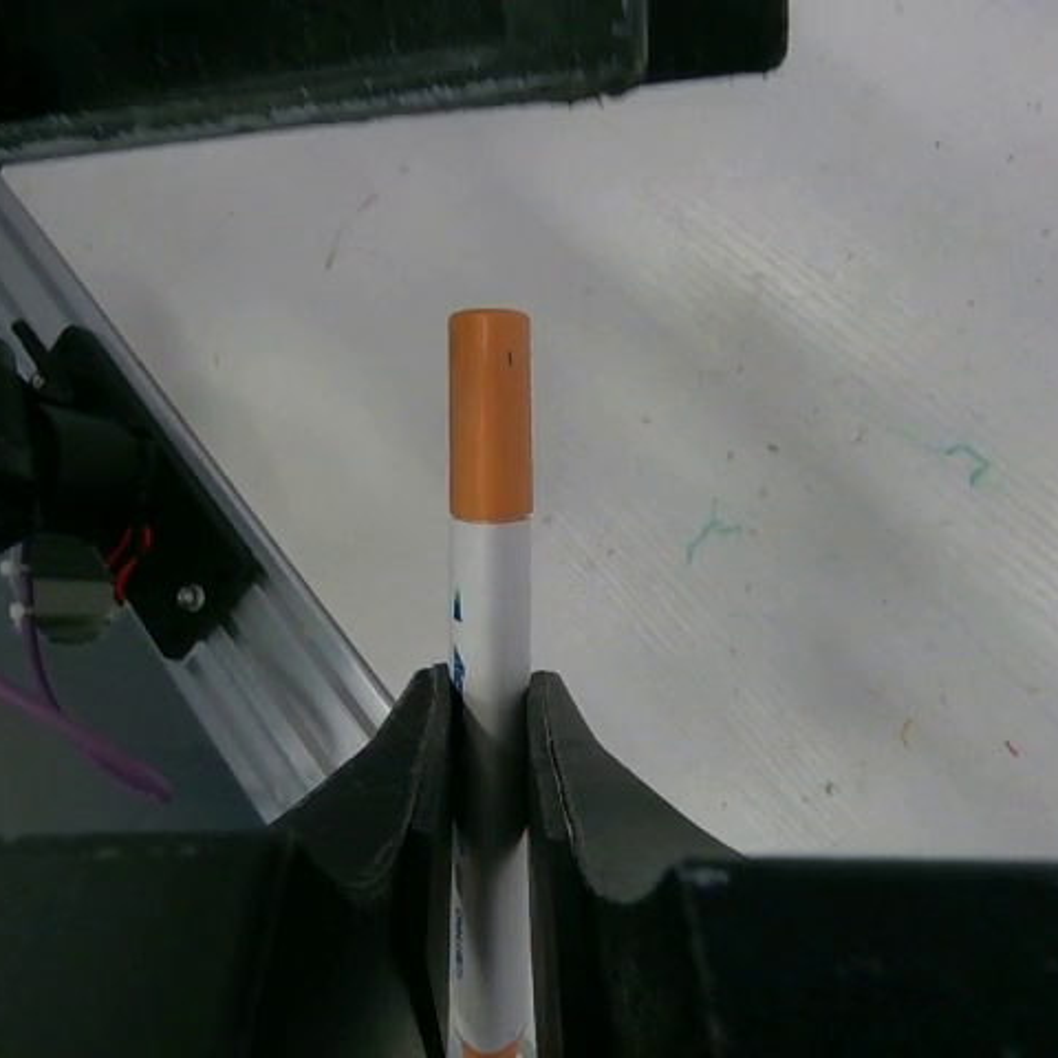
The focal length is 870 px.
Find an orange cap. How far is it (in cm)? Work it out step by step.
Location: (492, 446)
Edges: (491, 309), (491, 521)
Apparent size = 521 - 309 = 212 px
Actual size ≈ 3.1 cm
Depth = focal length * actual size / apparent size = 870 * 3.1 / 212 = 12.7 cm
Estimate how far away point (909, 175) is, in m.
0.306
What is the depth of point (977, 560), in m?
0.288
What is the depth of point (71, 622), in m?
0.476
